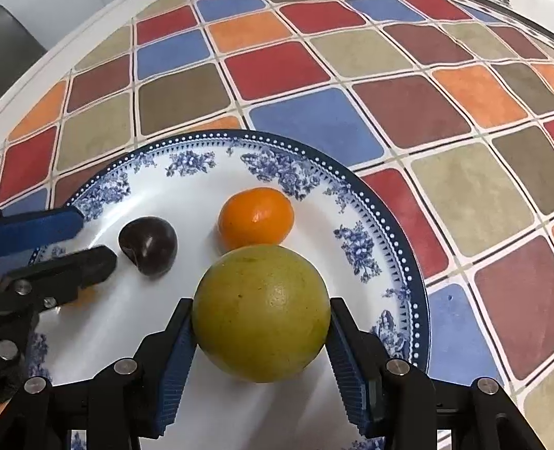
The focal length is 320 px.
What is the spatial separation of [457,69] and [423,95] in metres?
0.061

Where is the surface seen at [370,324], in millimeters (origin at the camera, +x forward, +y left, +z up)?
(130, -41, -43)

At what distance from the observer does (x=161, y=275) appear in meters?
0.154

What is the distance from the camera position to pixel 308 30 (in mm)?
252

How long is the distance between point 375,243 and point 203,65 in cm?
20.0

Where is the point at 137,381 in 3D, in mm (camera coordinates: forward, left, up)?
(69, 35, -40)

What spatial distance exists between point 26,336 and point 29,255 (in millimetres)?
129

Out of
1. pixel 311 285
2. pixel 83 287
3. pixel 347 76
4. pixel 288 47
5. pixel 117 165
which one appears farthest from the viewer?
pixel 288 47

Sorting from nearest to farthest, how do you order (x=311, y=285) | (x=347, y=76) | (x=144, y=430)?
(x=144, y=430) < (x=311, y=285) < (x=347, y=76)

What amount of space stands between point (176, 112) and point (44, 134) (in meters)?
0.137

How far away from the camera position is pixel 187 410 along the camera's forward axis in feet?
0.403

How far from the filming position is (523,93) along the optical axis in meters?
0.205

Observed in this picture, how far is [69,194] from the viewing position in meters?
0.188

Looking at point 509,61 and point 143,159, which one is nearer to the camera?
point 143,159

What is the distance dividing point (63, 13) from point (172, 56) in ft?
2.587

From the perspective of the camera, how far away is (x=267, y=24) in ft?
0.864

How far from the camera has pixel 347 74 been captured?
218mm

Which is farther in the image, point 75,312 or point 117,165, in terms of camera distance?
point 117,165

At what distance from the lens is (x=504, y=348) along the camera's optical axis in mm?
125

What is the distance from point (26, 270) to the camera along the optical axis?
0.092 meters

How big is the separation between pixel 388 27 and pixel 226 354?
304 mm

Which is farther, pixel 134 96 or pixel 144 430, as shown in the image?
pixel 134 96

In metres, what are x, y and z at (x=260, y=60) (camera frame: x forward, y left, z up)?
(0.233, 0.012, 0.131)
